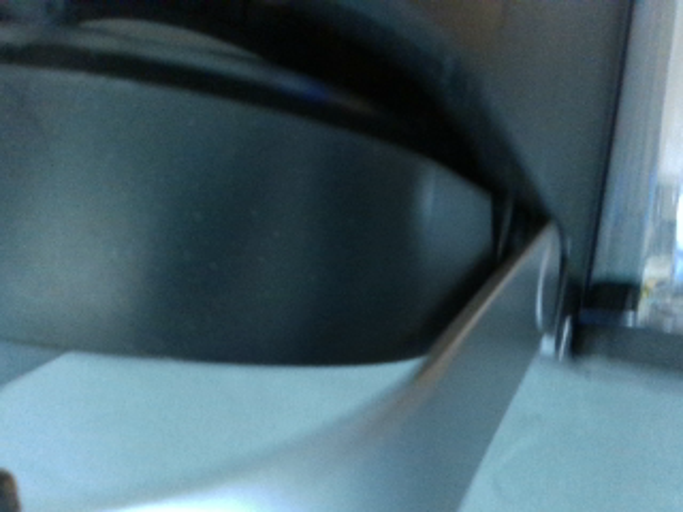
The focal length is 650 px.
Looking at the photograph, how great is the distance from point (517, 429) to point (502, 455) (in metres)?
0.018

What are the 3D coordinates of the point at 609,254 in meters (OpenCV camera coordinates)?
(0.082, 0.000, 0.209)

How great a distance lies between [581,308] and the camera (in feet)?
0.692

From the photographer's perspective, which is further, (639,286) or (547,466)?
(547,466)

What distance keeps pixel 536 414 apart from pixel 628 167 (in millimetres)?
224

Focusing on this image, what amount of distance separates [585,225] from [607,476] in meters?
0.230

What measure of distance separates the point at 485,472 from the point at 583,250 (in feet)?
0.773

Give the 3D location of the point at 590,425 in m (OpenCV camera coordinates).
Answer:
(0.139, 0.100, 0.384)

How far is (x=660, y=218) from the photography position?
202mm

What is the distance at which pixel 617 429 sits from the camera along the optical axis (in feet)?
1.243

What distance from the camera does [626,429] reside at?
37.7cm

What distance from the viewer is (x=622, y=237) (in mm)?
209

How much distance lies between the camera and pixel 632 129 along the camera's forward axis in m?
0.213

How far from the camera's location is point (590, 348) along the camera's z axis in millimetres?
205

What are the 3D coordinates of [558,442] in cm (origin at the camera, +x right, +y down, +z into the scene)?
(12.1, 11.1, 38.8)

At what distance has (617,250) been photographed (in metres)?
0.208

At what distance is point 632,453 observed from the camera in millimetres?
373

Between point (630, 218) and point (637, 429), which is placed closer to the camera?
point (630, 218)

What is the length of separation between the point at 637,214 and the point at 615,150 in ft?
0.074

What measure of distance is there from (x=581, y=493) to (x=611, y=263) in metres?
0.222

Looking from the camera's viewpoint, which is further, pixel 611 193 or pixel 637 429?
pixel 637 429
